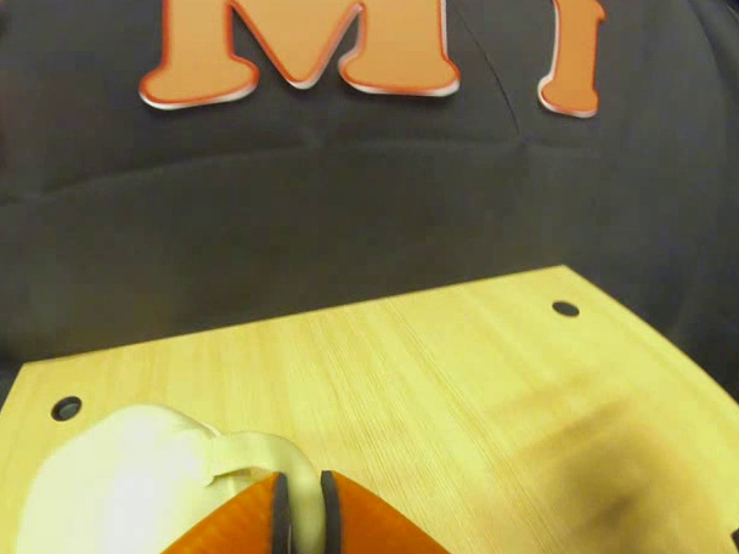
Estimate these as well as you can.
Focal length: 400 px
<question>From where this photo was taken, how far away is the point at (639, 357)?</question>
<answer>0.550 metres</answer>
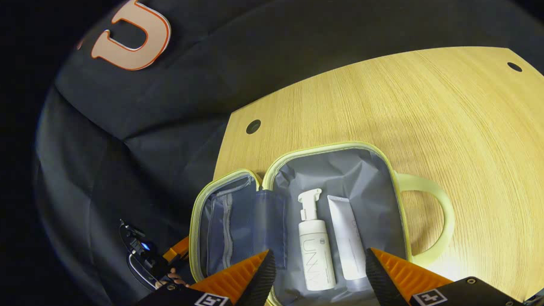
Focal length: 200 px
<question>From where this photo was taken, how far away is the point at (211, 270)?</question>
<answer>0.326 metres</answer>
